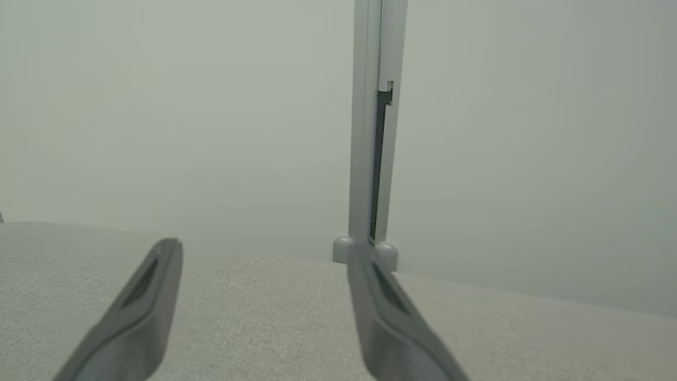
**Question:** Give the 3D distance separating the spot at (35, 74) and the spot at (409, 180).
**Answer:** 757 mm

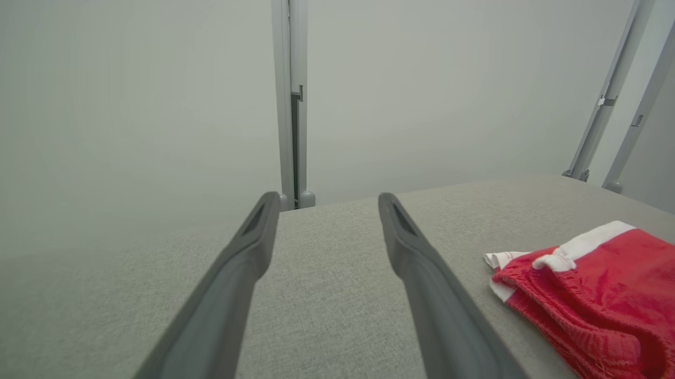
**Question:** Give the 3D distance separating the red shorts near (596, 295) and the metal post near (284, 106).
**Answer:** 548 mm

